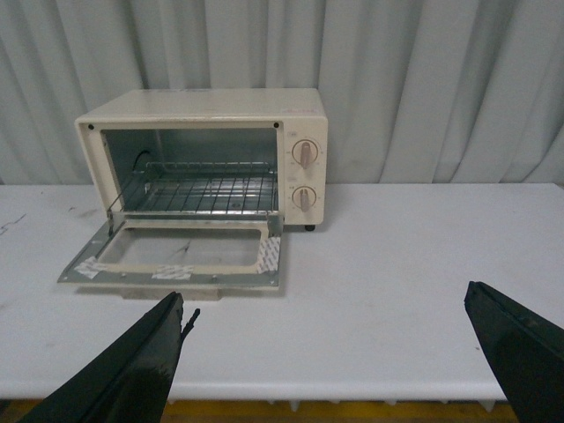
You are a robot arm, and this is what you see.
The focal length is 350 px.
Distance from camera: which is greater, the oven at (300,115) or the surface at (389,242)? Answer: The surface at (389,242).
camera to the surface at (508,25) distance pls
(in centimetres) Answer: Around 57.2 cm.
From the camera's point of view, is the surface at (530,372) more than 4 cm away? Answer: Yep.
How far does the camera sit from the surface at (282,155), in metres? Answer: Around 0.515 m.
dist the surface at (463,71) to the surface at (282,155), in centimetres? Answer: Around 39.3 cm.
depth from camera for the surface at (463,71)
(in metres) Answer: Around 0.634 m.
